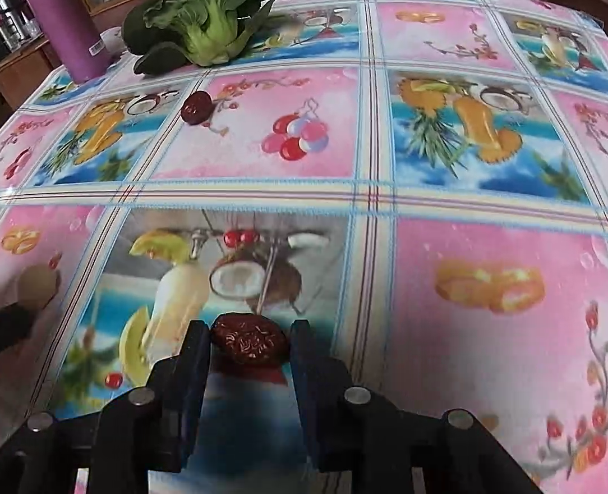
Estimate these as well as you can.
The spot at pixel (424, 318) sits 129 millimeters from the camera.
Looking through the camera, the spot at pixel (478, 46) is about 253 millimeters away.
The camera sees the spot at pixel (212, 129) at a depth of 218 millimeters.
The direct distance between the spot at pixel (482, 27) and the spot at pixel (152, 110) works out to 333 millimeters.
As the crow flies, the spot at pixel (478, 46) to the spot at pixel (424, 318) is 272 millimeters.
Along the camera's viewing axis, the spot at pixel (152, 110) is 251 millimeters out.
Measured from the camera, the spot at pixel (202, 193) is 183 millimeters away.
